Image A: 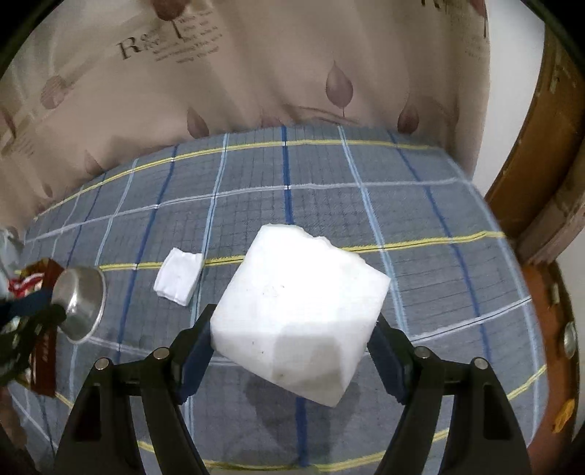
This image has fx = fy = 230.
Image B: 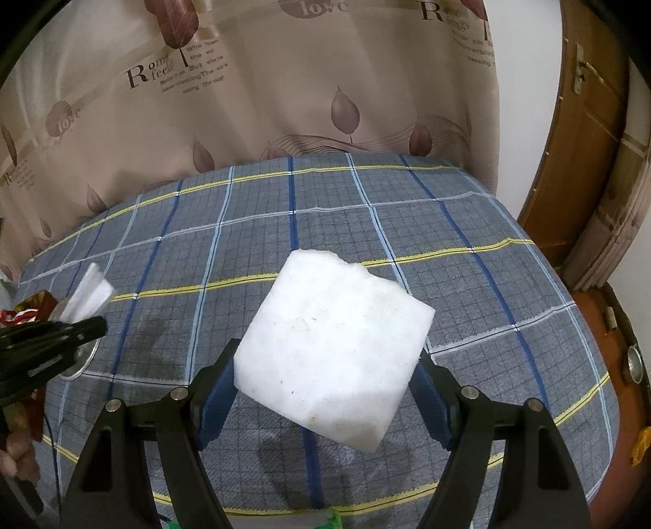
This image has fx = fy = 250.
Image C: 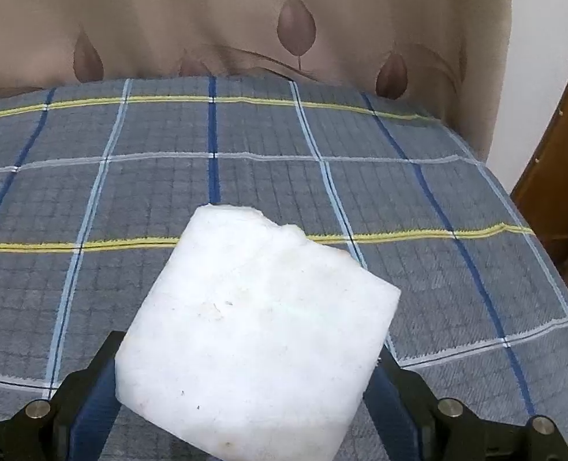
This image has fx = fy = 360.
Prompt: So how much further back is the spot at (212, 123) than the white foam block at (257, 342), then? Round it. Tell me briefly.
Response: Something like 28 cm.

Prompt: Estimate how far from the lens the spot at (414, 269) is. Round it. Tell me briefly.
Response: Depth: 26 cm.

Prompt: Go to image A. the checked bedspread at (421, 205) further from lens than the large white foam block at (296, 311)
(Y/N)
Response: Y

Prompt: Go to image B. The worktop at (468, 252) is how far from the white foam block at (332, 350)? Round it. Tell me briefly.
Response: Somewhere around 24 cm.

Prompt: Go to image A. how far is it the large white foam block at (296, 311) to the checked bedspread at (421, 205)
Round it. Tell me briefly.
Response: Straight line: 27 cm.

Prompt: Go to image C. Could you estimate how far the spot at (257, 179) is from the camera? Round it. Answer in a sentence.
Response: I'd estimate 31 cm.

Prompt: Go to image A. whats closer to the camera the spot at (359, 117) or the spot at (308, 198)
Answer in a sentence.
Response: It's the spot at (308, 198).

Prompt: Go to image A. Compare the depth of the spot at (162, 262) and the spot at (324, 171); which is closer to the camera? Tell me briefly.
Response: Going with the spot at (162, 262).

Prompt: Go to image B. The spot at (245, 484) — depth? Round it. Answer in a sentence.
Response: That's 13 cm.

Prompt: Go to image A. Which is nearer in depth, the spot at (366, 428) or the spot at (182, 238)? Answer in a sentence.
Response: The spot at (366, 428) is closest.

